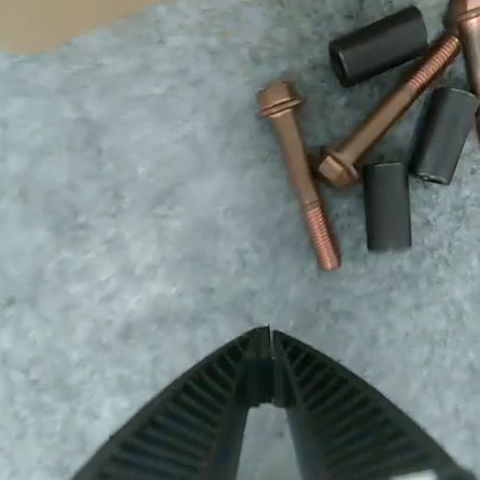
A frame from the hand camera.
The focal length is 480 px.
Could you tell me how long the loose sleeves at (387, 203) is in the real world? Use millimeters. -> close to 34 mm
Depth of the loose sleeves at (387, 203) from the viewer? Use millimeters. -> Close to 189 mm.
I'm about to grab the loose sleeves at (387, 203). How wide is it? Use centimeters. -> Just about 1.7 cm.
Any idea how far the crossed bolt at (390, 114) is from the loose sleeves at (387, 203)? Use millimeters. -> Straight line: 35 mm.
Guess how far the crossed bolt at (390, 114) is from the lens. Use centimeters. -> The depth is 18.9 cm.
